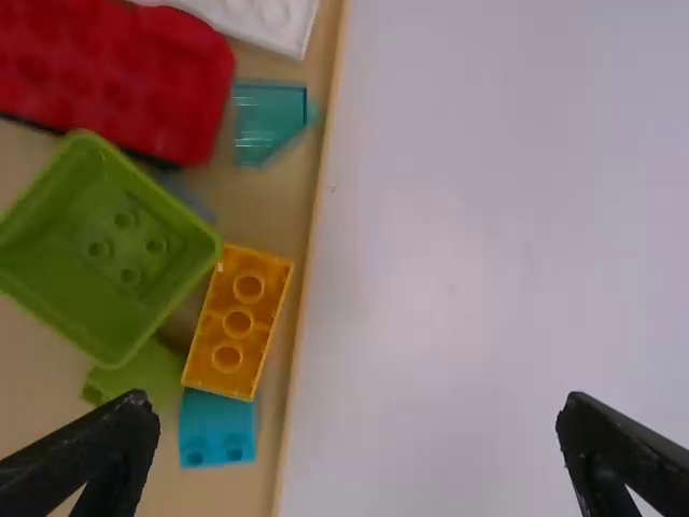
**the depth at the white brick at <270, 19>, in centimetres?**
18.0

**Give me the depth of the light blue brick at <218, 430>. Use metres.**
0.182

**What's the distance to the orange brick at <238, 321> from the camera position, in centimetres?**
18.3

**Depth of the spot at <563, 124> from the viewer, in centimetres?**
21.7

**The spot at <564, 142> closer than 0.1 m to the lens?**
no

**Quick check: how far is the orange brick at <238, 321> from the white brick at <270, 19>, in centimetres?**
13.1

